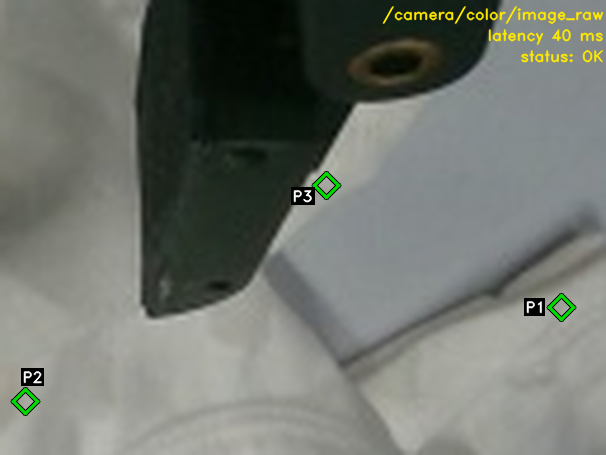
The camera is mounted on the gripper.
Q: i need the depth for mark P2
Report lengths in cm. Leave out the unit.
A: 12
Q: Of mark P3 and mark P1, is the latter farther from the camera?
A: yep
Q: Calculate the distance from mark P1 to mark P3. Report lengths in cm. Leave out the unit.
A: 7
